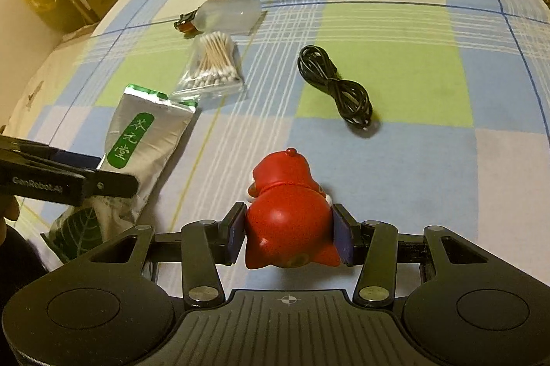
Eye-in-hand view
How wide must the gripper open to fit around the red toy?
Around 36 millimeters, I'd say.
